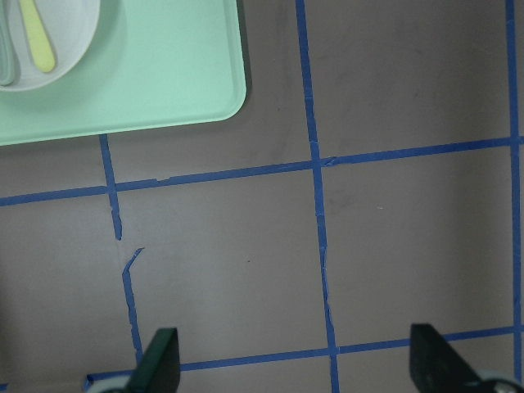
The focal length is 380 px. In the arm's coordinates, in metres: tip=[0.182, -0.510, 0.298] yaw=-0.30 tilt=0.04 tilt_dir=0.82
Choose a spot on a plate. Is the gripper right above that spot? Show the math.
Plate: pixel (70, 20)
Going straight down, the gripper lands at: (271, 227)
Offset right in the image ≈ -0.219 m
Offset up in the image ≈ 0.241 m
Image right, in the arm's axes = (cos(yaw), sin(yaw)) = (cos(-0.30), sin(-0.30)) = (0.955, -0.296)
Image up, in the arm's axes = (-sin(yaw), cos(yaw)) = (0.296, 0.955)
Move = offset right · image right + offset up · image up = -0.219 · (0.955, -0.296) + 0.241 · (0.296, 0.955) = (-0.138, 0.295) m
Goal = tip + move = (0.182, -0.510) + (-0.138, 0.295) = (0.044, -0.215) m
Distance to move = √((-0.138)² + 0.295²) = 0.326 m
Lined up (within 0.02 m)? 0.326 ≥ 0.02, so no
